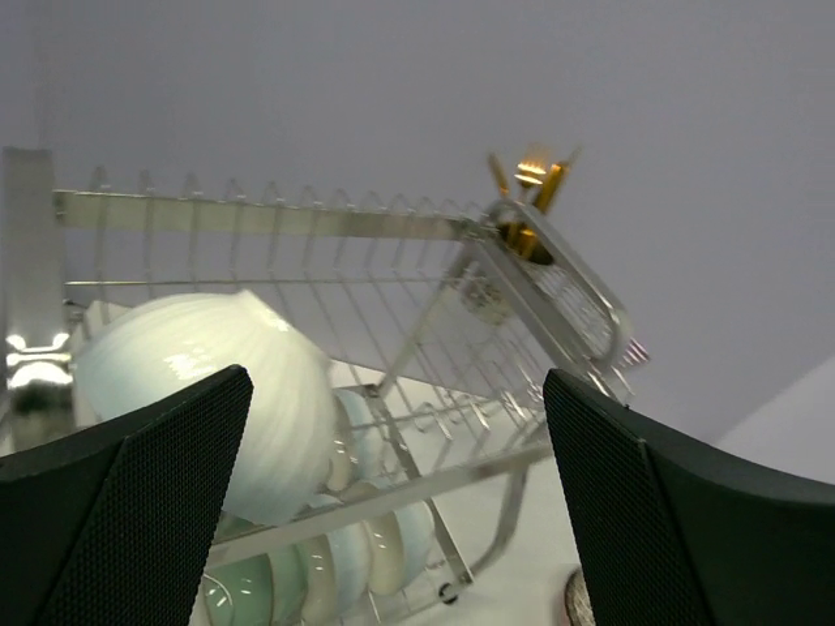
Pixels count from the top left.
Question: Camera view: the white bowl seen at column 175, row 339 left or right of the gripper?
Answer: left

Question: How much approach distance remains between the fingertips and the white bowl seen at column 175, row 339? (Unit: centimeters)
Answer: 3.6

